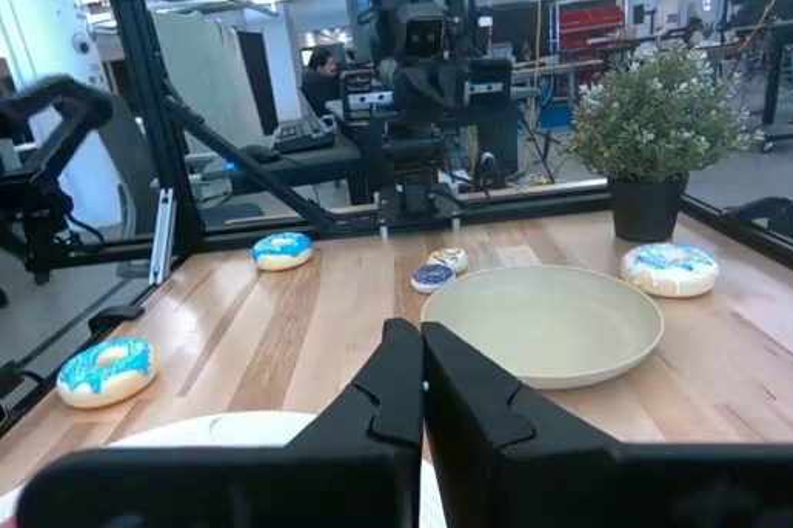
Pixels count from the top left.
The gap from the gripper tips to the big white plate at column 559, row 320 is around 38.2 cm.
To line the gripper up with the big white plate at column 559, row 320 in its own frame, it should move 16.1 cm to the right and 15.9 cm down.
